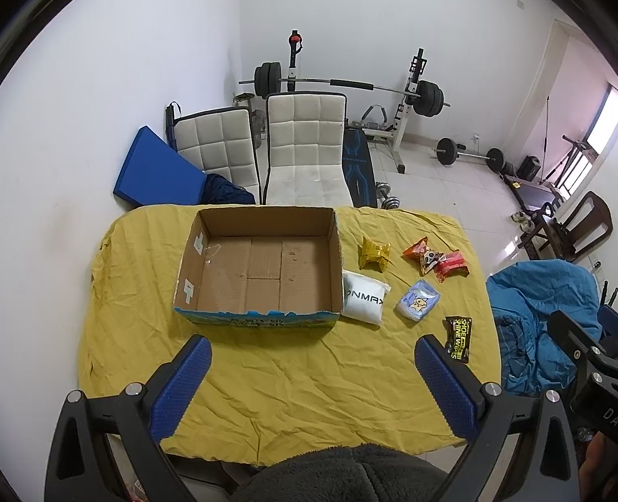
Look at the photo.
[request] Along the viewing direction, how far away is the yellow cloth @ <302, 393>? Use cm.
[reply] The depth is 43.5 centimeters.
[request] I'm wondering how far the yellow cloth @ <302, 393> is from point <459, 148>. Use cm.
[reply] 281.6 centimeters
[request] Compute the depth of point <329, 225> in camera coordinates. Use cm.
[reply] Somewhere near 59.9 centimeters.
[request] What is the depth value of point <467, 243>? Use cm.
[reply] The depth is 65.6 centimeters.
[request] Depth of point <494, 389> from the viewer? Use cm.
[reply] It's 6.1 centimeters away.
